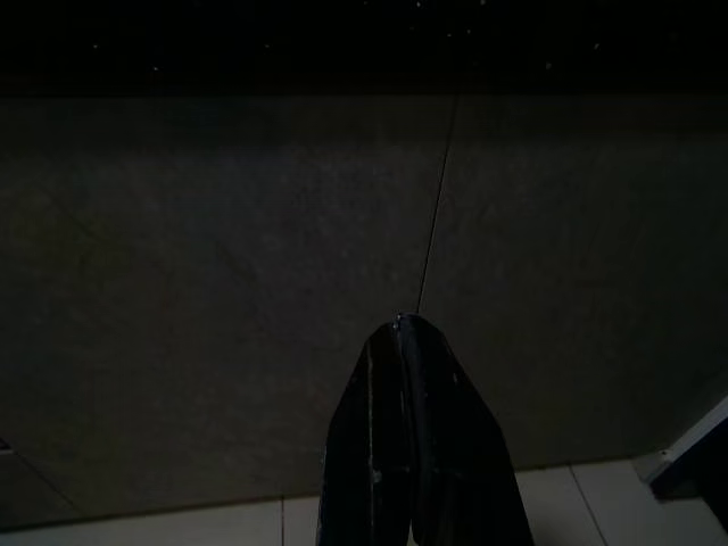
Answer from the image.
[INFO] est. distance the surface at [327, 499] to the surface at [651, 178]: 16.9 inches
[INFO] the surface at [427, 444] depth value: 2.7 inches
[INFO] the surface at [327, 499] vs the surface at [651, 178] farther: The surface at [651, 178]
[INFO] the surface at [32, 402] depth (from camera): 18.8 inches
[INFO] the surface at [69, 250] vs the surface at [694, 216] closest: The surface at [69, 250]
[INFO] the surface at [458, 291] distance to camera: 17.9 inches
